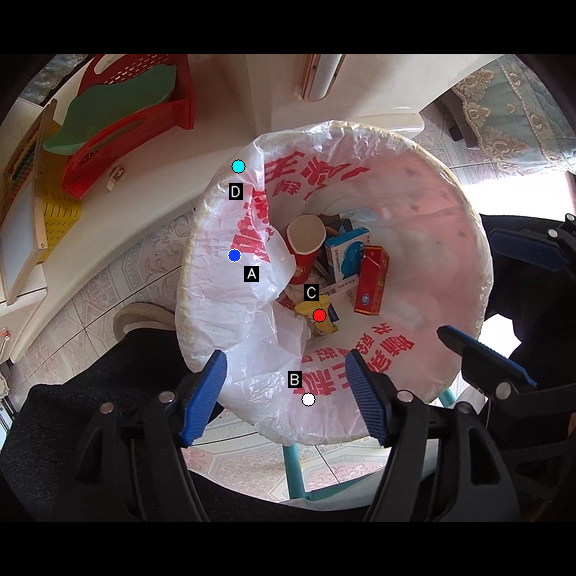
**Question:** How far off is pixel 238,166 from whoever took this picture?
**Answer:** 10.6 centimetres

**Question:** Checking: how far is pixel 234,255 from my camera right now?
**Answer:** 12.3 centimetres

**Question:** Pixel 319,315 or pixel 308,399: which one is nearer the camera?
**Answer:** pixel 308,399

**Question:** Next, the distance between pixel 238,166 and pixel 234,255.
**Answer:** 5.2 centimetres

